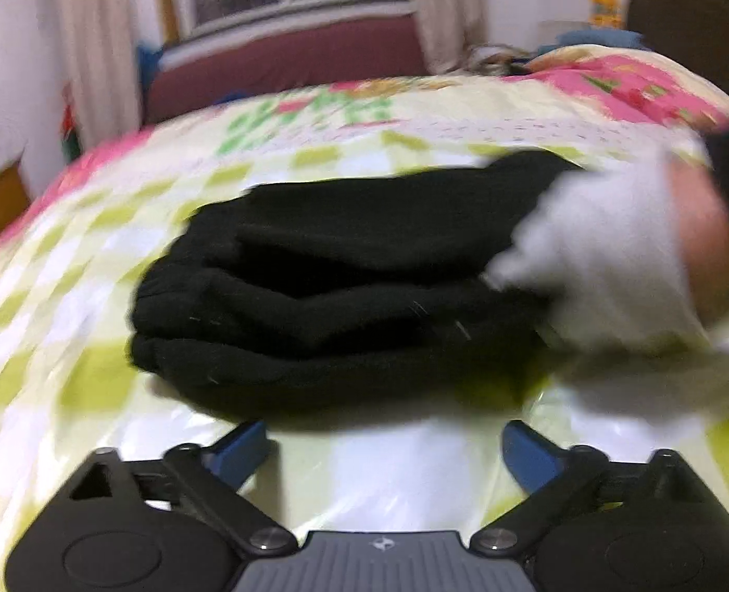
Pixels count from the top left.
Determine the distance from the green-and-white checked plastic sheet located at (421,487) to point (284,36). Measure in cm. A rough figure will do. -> 219
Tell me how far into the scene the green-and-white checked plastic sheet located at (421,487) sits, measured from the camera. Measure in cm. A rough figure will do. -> 12
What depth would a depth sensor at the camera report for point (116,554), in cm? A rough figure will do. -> 4
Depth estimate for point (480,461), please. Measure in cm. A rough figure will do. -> 13
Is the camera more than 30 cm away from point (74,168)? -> Yes.
